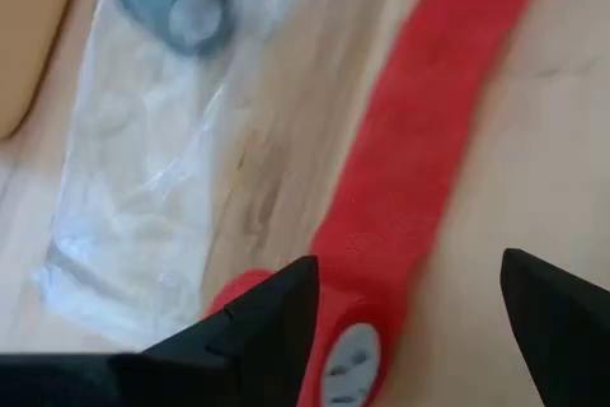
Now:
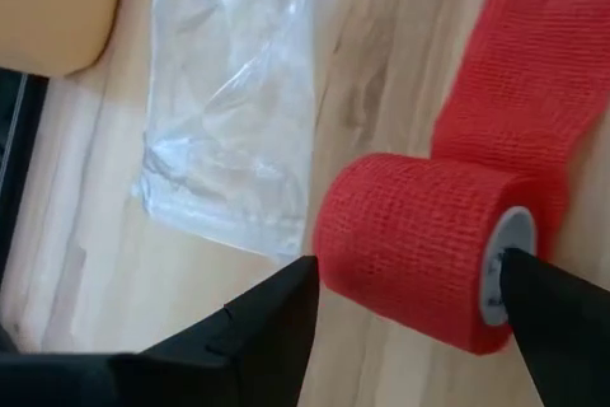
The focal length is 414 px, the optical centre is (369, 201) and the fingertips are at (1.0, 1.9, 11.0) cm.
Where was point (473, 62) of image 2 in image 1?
[343, 193]
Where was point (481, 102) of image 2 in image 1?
[346, 227]
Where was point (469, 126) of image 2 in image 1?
[337, 246]
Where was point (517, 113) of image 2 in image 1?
[372, 240]
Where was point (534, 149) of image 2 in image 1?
[382, 273]
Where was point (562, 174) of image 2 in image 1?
[401, 298]
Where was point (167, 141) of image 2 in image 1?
[73, 238]
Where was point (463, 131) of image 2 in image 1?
[332, 250]
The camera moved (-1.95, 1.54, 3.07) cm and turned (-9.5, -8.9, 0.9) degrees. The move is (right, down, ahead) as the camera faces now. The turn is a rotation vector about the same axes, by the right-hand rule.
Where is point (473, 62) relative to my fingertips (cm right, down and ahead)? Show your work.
Same point in image 1: (343, 193)
Lens distortion: small
Without the rotation = (343, 193) rotated by (9.5, 8.9, -0.9) degrees = (407, 123)
Parallax in x = 407 − 473 = -66 px
Pixels from centre = 407 − 369 = 38 px
Depth = (focal length × move right − pixels from centre × move ahead) / parallax = (414 × (-1.95) − 38 × 3.07) / (-66) = (-807.3 − 116.66) / (-66) = -923.96 / (-66) = 14.0 cm
Right of the camera = (x − centre x) × depth / focal length = (473 − 369) × 14.0 / 414 = 3.5 cm
Down from the camera = (y − centre y) × depth / focal length = (62 − 201) × 14.0 / 414 = -4.7 cm
Offset = (right, down, depth) − fingertips = (3.5, -4.7, 14.0) − (1.0, 1.9, 11.0) = (2.5, -6.6, 3.0) cm
Between the fingers? no
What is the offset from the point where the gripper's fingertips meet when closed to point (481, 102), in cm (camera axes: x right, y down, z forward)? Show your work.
Same point in image 1: (346, 227)
Lens distortion: small
Without the rotation = (346, 227) rotated by (9.5, 8.9, -0.9) degrees = (411, 158)
Parallax in x = 411 − 481 = -70 px
Pixels from centre = 411 − 369 = 42 px
Depth = (focal length × move right − pixels from centre × move ahead) / parallax = (414 × (-1.95) − 42 × 3.07) / (-70) = (-807.3 − 128.94) / (-70) = -936.24 / (-70) = 13.4 cm
Right of the camera = (x − centre x) × depth / focal length = (481 − 369) × 13.4 / 414 = 3.6 cm
Down from the camera = (y − centre y) × depth / focal length = (102 − 201) × 13.4 / 414 = -3.2 cm
Offset = (right, down, depth) − fingertips = (3.6, -3.2, 13.4) − (1.0, 1.9, 11.0) = (2.6, -5.1, 2.4) cm
Between the fingers? no
